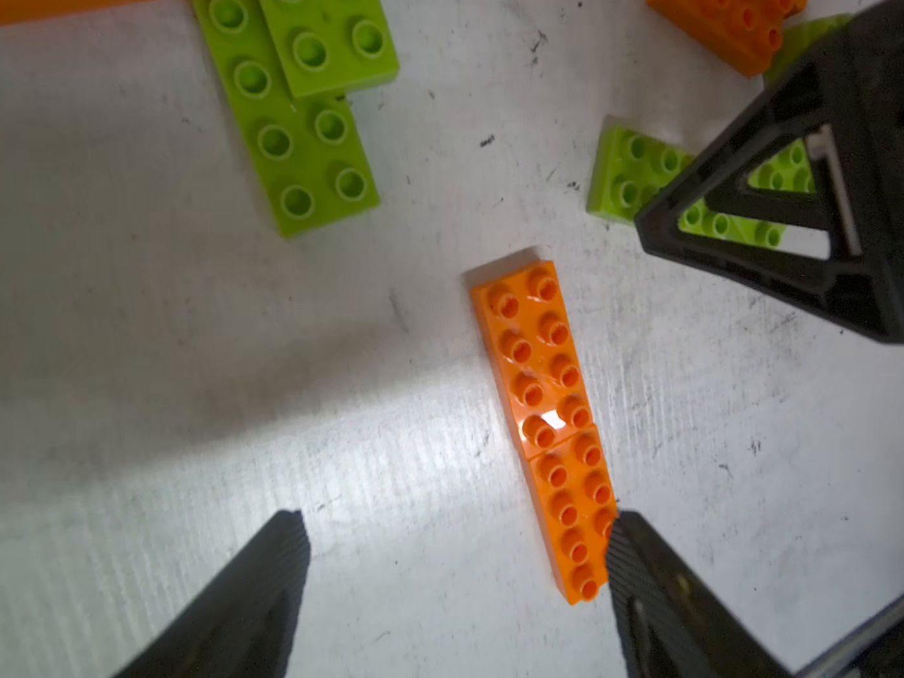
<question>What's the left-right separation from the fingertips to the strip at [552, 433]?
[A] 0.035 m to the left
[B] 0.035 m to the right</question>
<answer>[B]</answer>
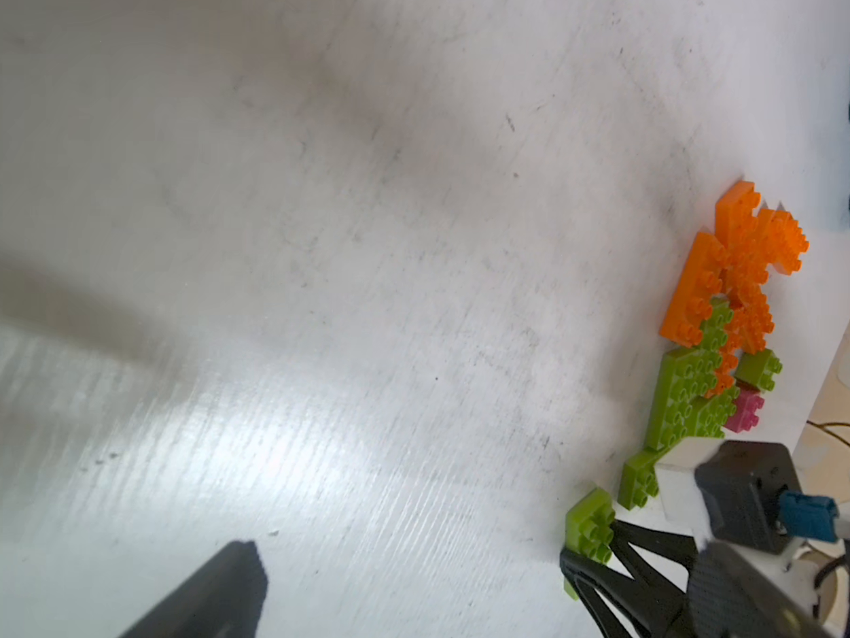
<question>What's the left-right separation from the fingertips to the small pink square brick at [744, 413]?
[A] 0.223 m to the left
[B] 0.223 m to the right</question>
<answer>[B]</answer>
